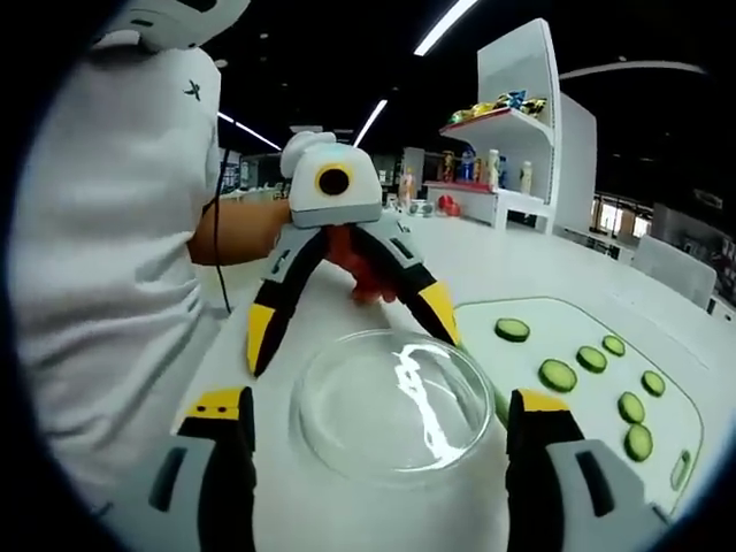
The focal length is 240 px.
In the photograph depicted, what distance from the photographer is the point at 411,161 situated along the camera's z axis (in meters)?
6.057

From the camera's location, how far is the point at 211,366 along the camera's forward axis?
133 mm

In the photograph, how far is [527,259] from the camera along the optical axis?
46.1 cm

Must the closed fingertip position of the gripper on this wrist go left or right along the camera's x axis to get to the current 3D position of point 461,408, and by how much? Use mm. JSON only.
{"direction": "right", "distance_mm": 36}

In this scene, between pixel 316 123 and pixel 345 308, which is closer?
pixel 345 308

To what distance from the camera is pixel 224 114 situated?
324.4 cm

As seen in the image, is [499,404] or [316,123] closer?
[499,404]

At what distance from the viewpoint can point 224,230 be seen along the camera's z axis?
26.6 cm

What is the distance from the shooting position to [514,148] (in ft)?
3.356

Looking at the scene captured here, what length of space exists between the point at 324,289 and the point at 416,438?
19.8cm

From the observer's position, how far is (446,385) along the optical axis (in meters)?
0.141

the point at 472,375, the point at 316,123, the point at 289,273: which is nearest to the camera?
the point at 472,375

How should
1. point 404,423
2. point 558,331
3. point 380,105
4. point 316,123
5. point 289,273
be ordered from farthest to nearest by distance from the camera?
point 316,123 > point 380,105 > point 558,331 > point 289,273 > point 404,423

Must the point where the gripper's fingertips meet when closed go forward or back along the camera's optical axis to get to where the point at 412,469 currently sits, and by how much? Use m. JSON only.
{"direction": "back", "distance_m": 0.042}

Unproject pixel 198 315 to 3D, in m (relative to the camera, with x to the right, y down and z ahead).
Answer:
(-0.174, 0.037, 0.179)

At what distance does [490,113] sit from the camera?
0.840 m

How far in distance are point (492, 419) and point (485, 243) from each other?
1.723ft

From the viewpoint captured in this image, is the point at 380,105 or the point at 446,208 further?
the point at 380,105

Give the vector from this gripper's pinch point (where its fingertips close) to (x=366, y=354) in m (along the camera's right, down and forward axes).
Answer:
(-0.023, 0.001, 0.040)

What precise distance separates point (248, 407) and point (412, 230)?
0.610 metres

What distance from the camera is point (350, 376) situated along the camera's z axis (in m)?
0.147

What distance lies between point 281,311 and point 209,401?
0.085 meters

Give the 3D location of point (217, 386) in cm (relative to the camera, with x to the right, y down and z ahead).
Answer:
(-10.6, 7.1, 11.8)

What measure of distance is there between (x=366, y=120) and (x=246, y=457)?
19.004ft

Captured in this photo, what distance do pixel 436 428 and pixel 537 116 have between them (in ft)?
4.338

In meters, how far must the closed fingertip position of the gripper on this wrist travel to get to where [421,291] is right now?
0.059

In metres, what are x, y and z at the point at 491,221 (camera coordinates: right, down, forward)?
(0.445, -0.225, 0.901)
